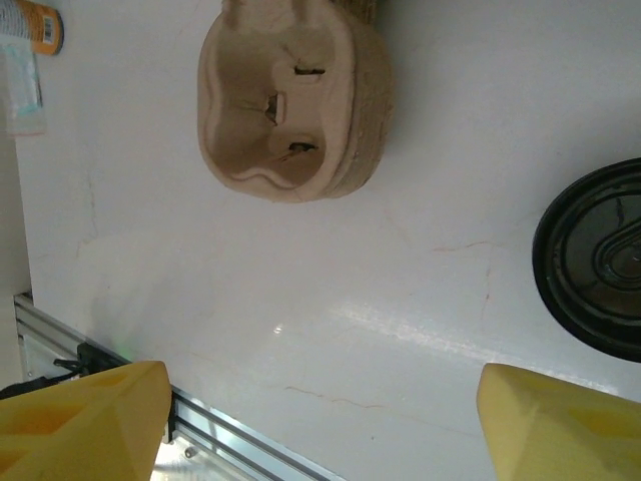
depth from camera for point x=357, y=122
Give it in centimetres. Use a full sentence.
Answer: From the viewpoint of this photo, point x=357, y=122 is 19.5 cm away.
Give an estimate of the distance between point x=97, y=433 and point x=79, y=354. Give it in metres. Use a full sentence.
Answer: Between point x=97, y=433 and point x=79, y=354, the distance is 0.578 m.
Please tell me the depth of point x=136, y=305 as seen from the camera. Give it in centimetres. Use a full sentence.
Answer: Point x=136, y=305 has a depth from the camera of 46.8 cm.
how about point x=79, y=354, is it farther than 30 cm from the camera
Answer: Yes.
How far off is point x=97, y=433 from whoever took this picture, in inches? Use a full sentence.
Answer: In camera coordinates, point x=97, y=433 has a depth of 2.6 in.
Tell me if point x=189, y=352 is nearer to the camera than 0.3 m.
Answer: No.
